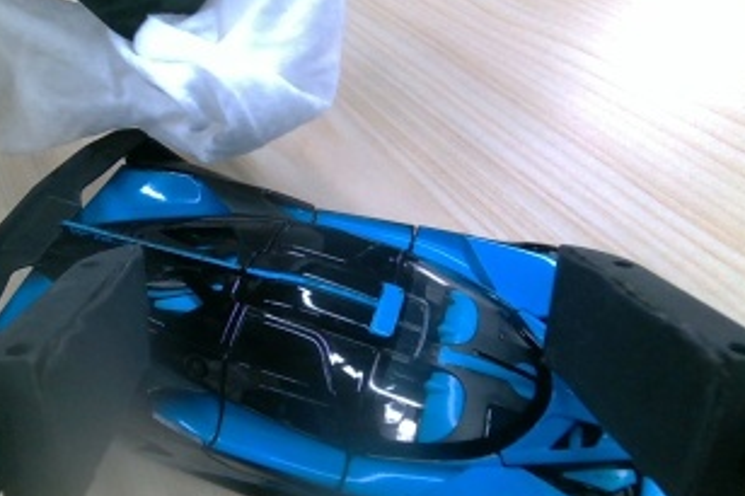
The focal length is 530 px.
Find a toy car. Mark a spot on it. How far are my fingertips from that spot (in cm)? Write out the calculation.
Where the fingertips would meet: pixel (343, 274), depth: about 11.2 cm
Toy car: pixel (349, 383), depth: about 8.4 cm
Forward = object depth - fingertip depth = 8.4 - 11.2 = -2.8 cm
Right of the fingertips: about -0.1 cm
Down from the fingertips: about 1.6 cm
Straight-line distance = sqrt(forward^2 + right^2 + down^2) = sqrt((-2.8)^2 + (-0.1)^2 + 1.6^2) = 3.2 cm
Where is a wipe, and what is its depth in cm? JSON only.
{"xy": [1, 61], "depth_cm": 12.3}
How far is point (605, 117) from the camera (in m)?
0.183
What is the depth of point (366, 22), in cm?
23.5
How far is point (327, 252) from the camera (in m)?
0.098
